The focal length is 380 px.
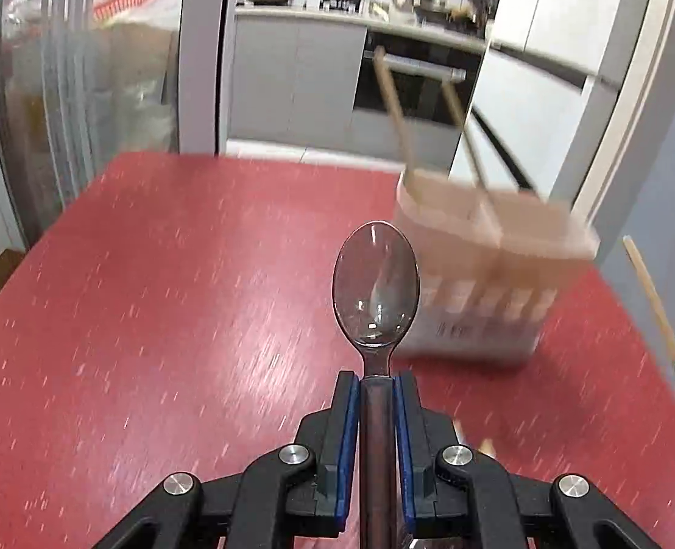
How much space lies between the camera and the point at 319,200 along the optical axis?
19.34 inches

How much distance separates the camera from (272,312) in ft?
1.082

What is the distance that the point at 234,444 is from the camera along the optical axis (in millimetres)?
231

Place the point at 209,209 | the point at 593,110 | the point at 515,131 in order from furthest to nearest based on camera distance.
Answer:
the point at 515,131
the point at 593,110
the point at 209,209

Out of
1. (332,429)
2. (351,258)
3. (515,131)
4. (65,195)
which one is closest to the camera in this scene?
(332,429)

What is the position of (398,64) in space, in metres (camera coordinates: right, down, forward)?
(0.274, -1.042, 1.635)

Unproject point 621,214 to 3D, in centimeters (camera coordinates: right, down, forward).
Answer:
(45.4, -10.3, 47.4)

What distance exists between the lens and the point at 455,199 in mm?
282

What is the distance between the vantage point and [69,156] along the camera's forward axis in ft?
2.026

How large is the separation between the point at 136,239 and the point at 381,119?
1729 millimetres

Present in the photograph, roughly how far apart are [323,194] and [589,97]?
49.8 cm

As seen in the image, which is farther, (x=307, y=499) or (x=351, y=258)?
(x=351, y=258)

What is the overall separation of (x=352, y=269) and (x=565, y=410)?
25.9 centimetres

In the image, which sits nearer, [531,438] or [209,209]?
[531,438]

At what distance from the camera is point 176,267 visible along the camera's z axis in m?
0.359

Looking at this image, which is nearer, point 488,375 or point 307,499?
point 307,499

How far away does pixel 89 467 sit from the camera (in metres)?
0.194

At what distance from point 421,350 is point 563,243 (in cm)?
15.4

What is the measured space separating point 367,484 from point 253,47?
208.3cm

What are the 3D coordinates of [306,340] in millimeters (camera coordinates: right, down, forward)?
(-27, 55, 309)

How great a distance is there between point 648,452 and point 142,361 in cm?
45.6

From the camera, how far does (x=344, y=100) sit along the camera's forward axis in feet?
5.995

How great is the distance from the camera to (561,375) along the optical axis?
30.1cm
